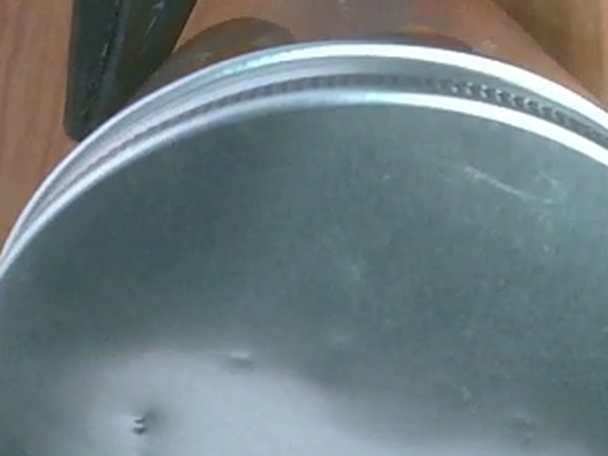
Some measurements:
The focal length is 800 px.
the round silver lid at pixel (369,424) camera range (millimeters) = 75
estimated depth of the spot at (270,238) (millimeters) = 69
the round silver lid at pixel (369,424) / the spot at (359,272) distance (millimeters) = 16
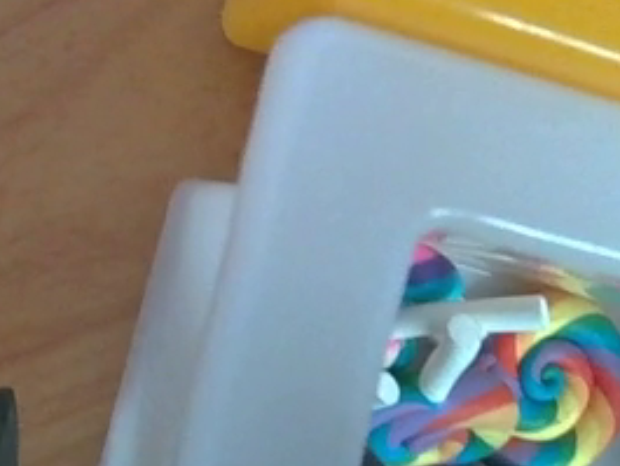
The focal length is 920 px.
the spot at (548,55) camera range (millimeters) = 79
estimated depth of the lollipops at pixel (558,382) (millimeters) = 132
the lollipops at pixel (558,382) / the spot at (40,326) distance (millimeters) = 70
